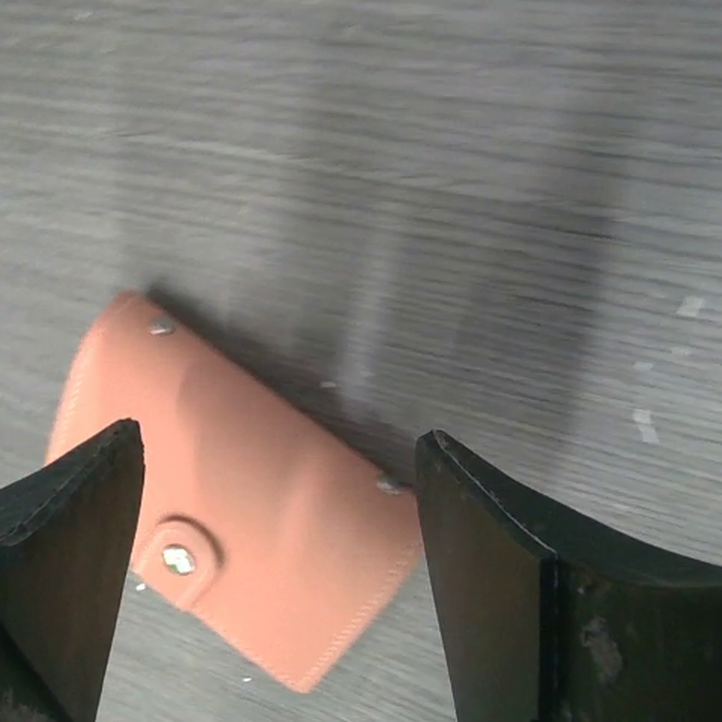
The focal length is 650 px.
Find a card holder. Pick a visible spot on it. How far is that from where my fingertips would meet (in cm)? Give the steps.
Where the fingertips would meet: pixel (277, 437), depth ≈ 14.9 cm
Card holder: pixel (276, 548), depth ≈ 17.3 cm
Forward = object depth - fingertip depth = 17.3 - 14.9 = 2.4 cm
Right of the fingertips ≈ -0.1 cm
Down from the fingertips ≈ 3.2 cm
Total distance = √(forward² + right² + down²) = √(2.4² + (-0.1)² + 3.2²) = 4.0 cm
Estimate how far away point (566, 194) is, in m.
0.141
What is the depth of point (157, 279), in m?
0.188
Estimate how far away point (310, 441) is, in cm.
17.2
